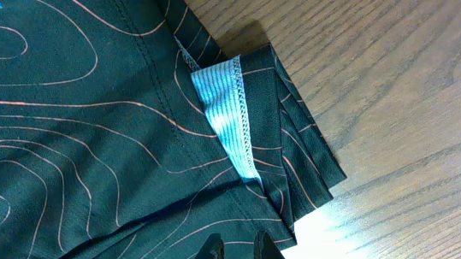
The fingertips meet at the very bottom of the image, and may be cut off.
The distance separating the fabric near (105, 185) from the fingertips is 4.4 inches.
